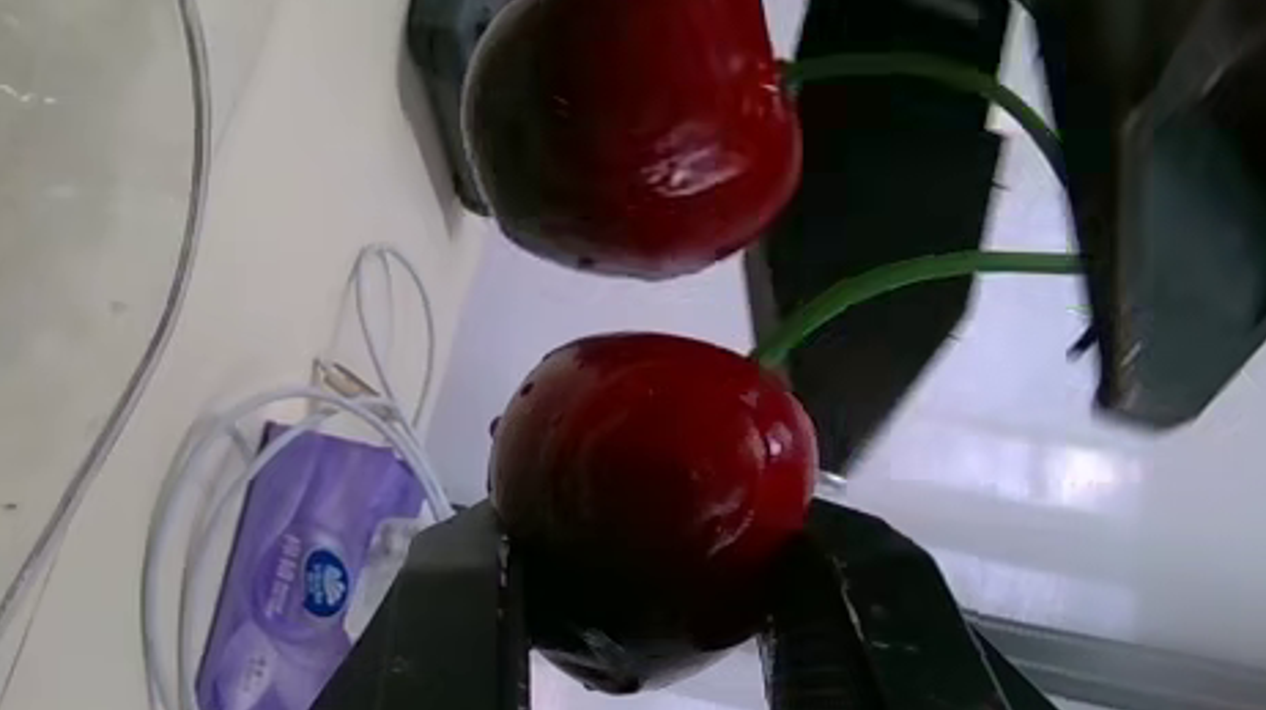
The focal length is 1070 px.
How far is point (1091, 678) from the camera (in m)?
0.751
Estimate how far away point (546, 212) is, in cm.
9.0
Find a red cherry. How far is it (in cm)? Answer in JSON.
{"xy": [628, 113], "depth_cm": 8.5}
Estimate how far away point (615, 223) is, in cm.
8.8
